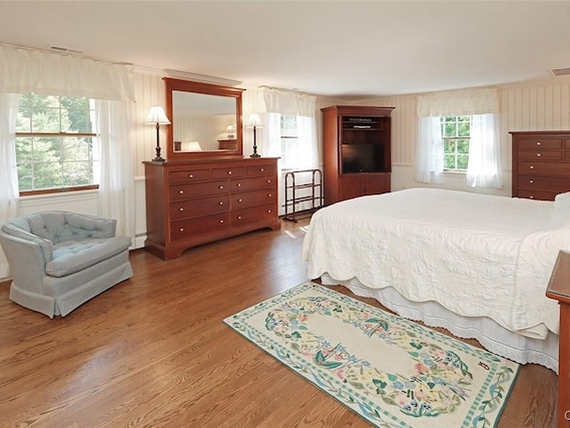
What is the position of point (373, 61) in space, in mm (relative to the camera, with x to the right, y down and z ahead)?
(993, -1715, 4111)

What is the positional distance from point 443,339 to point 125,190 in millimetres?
3661

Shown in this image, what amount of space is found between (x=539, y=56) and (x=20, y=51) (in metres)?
5.25

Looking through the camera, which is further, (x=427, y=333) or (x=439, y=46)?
(x=439, y=46)

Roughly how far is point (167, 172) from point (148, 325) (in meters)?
1.99

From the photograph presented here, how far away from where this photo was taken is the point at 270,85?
5632 millimetres

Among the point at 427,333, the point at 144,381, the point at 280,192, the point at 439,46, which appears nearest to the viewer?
the point at 144,381

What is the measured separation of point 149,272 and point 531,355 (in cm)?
327

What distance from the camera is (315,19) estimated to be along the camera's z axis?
9.16 ft

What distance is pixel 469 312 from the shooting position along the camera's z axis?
89.8 inches

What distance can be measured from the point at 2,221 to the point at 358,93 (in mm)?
5461

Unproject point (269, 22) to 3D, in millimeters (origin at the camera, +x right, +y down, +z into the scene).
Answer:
(-117, -1489, 2840)

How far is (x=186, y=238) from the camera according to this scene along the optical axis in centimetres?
439

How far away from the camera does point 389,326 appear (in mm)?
2519

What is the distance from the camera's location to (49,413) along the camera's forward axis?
1.75 metres

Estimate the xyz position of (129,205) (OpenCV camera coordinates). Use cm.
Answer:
(-186, -10, 437)

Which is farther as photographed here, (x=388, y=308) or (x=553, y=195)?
(x=553, y=195)

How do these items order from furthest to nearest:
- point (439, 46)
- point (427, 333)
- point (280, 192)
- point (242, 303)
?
point (280, 192) > point (439, 46) > point (242, 303) > point (427, 333)

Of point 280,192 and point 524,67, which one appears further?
point 280,192

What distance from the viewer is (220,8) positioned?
8.44 ft

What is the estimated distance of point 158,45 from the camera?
3.44 metres

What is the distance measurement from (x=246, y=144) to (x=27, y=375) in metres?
4.23

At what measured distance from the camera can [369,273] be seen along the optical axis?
2862 millimetres
